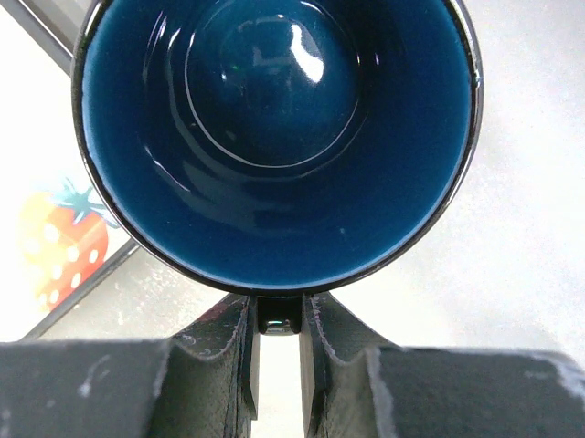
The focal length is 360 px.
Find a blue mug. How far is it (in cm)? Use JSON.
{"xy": [277, 145], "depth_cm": 14.9}
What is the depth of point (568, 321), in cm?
20.2
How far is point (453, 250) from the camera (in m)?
0.19
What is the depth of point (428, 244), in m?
0.19
